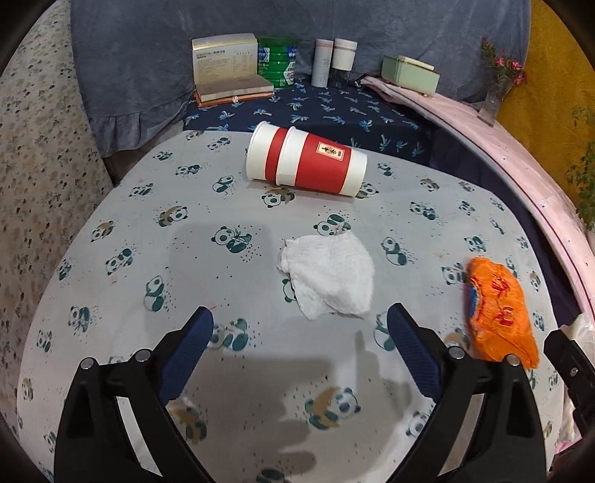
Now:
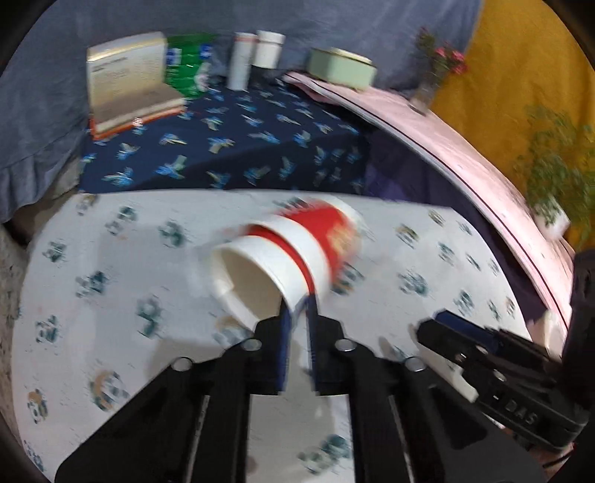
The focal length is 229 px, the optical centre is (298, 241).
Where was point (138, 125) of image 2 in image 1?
[235, 101]
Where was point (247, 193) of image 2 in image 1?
hidden
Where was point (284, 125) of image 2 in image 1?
[352, 114]
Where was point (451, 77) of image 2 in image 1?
[515, 89]
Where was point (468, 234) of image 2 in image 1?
[500, 209]
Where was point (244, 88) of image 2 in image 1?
[325, 85]
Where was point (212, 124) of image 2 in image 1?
[295, 106]
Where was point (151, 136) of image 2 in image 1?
[244, 108]
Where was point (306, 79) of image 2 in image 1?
[379, 82]
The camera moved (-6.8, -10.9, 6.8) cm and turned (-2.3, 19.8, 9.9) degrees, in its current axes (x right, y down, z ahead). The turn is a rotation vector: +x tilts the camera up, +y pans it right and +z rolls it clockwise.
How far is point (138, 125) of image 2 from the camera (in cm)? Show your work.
Same point in image 1: (235, 101)
Lens distortion: too large to triangulate
Estimated depth: about 33.1 cm
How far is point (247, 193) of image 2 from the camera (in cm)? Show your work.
Same point in image 1: hidden, so can't triangulate
Estimated depth: about 23.8 cm
